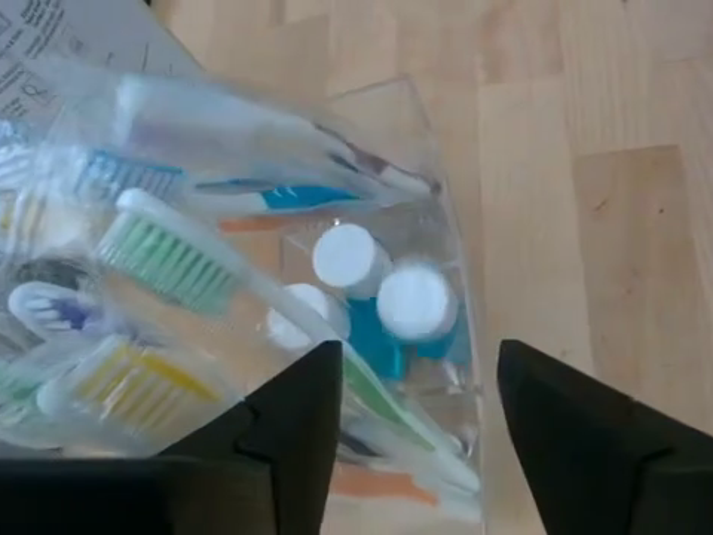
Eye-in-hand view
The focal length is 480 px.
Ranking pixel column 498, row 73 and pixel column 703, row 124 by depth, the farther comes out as pixel column 498, row 73.
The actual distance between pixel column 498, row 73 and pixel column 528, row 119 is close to 3.5 cm.
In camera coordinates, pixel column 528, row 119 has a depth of 25.3 cm.
